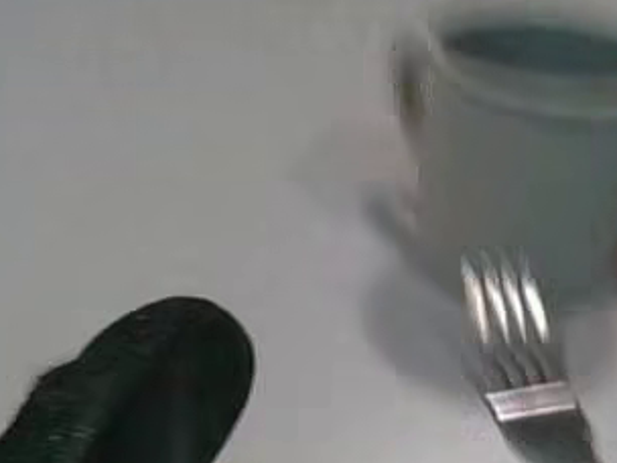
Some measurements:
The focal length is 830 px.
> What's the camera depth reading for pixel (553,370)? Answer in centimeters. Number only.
25.7
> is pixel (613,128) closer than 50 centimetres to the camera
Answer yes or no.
Yes
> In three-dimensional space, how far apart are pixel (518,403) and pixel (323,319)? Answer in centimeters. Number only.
7.0
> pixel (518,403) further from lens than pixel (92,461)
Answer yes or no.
Yes
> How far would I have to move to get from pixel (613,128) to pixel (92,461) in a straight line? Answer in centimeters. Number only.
20.0
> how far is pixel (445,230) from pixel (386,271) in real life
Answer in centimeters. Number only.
4.0
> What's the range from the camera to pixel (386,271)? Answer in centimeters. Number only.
29.7
